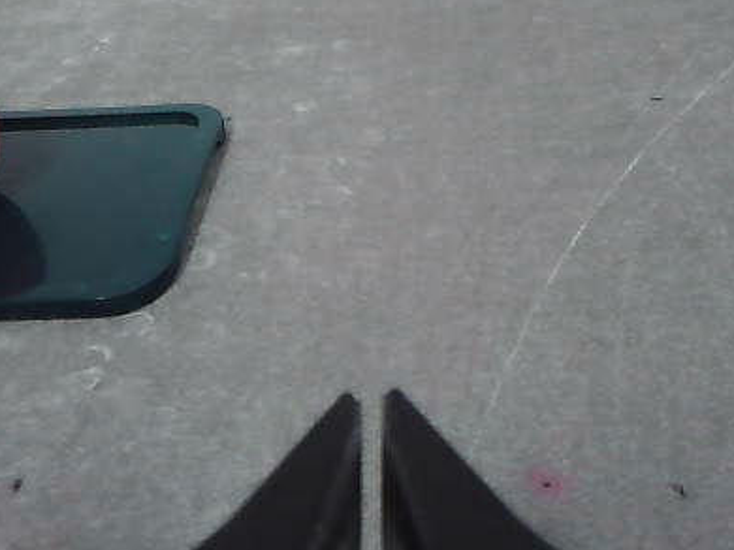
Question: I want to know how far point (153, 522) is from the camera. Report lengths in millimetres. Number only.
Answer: 248

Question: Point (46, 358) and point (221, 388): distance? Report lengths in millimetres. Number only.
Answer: 68

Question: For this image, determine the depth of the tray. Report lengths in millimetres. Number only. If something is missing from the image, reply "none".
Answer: 356

